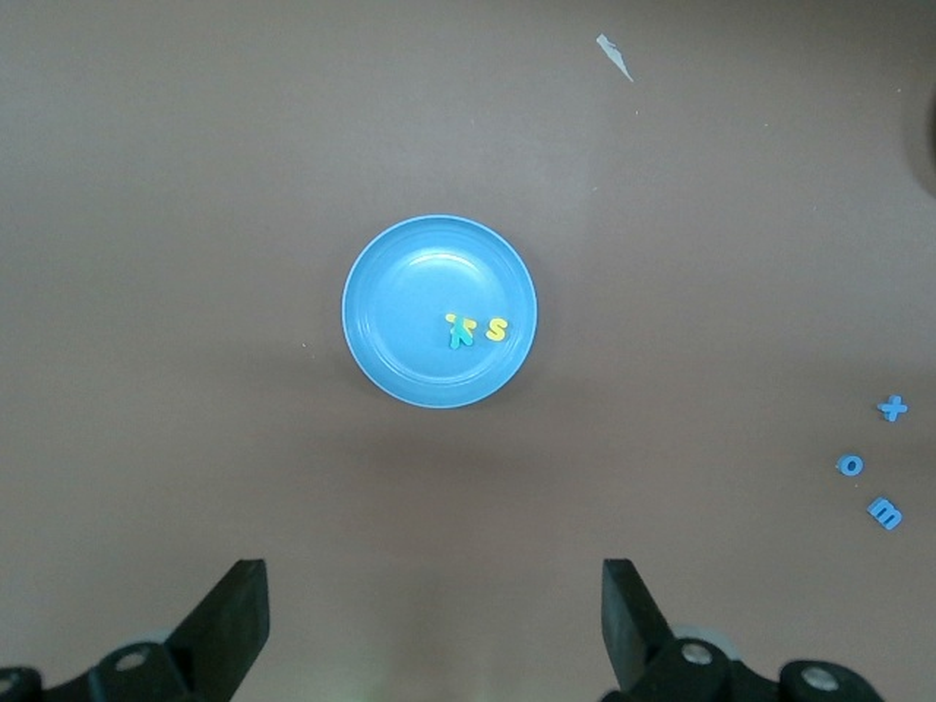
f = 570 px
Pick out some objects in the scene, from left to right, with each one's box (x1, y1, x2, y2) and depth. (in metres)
blue plate: [342, 215, 537, 408]; 0.595 m
small yellow letter: [486, 317, 507, 342]; 0.595 m
blue letter o: [837, 455, 864, 477]; 0.643 m
blue letter m: [867, 497, 902, 531]; 0.654 m
blue plus sign: [878, 395, 908, 423]; 0.632 m

